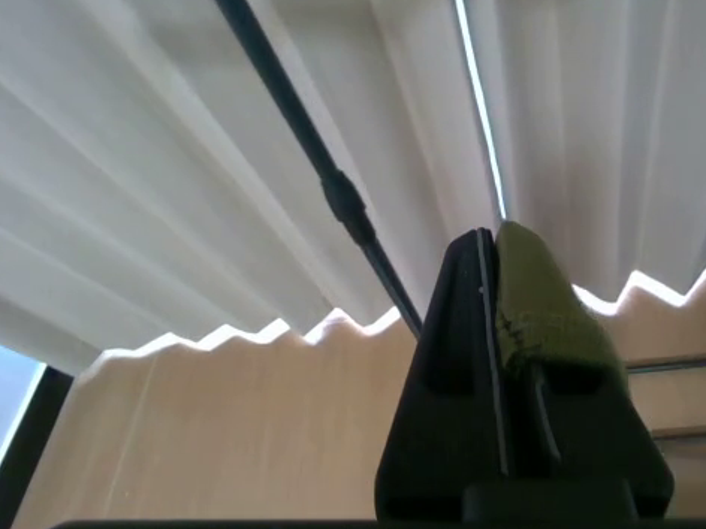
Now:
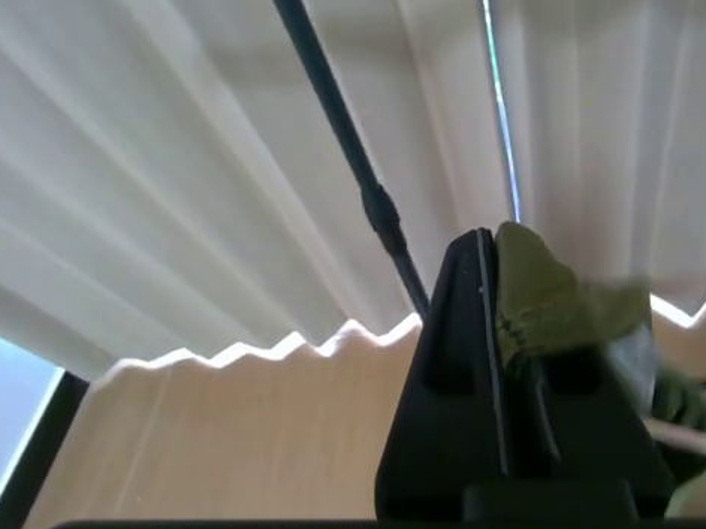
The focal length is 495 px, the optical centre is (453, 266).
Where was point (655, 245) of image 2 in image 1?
[644, 222]
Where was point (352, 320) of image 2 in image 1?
[337, 309]
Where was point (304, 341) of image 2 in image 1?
[289, 328]
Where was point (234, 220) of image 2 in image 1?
[205, 208]
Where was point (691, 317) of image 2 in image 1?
[683, 295]
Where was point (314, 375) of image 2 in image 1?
[301, 362]
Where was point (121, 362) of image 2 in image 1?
[106, 353]
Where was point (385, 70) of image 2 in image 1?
[350, 45]
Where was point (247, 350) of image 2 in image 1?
[234, 333]
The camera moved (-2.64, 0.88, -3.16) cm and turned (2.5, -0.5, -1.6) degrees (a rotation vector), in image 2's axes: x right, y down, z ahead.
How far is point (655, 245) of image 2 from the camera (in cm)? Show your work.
In image 1: (644, 222)
Lens distortion: small
Corrected for the turn = (644, 222) rotated by (-2.5, 0.5, 1.6) degrees = (649, 249)
Parallax in x = 649 - 655 = -6 px, too small to triangulate
Estimated depth ≈ 102.9 cm
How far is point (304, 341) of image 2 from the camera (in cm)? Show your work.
In image 1: (289, 328)
Lens distortion: small
Corrected for the turn = (289, 328) rotated by (-2.5, 0.5, 1.6) degrees = (291, 345)
Parallax in x = 291 - 304 = -13 px
Pixels from centre = 291 - 453 = -162 px
Depth = (focal length * move right - pixels from centre * move ahead) / parallax = (495 * (-2.64) - (-162) * (-3.16)) / (-13) = (-1306.8 - 511.92) / (-13) = -1818.72 / (-13) = 139.9 cm
